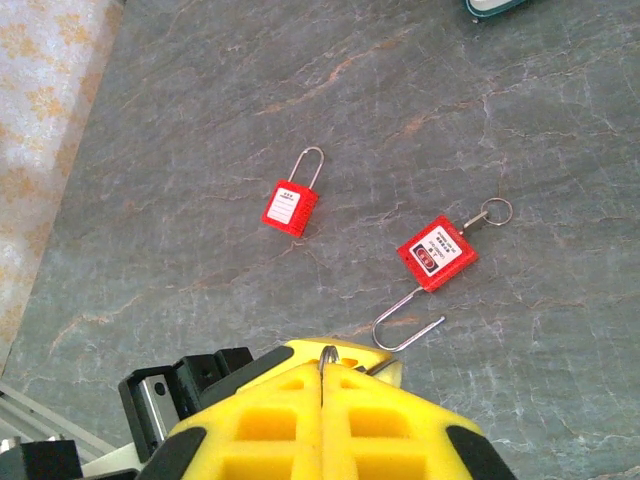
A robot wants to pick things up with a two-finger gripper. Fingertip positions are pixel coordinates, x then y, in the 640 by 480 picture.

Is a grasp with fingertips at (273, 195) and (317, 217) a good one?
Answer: Yes

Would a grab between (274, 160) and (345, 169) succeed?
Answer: No

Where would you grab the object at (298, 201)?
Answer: [[274, 245], [310, 173]]

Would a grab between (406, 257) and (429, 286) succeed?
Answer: No

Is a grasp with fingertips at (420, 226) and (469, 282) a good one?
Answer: Yes

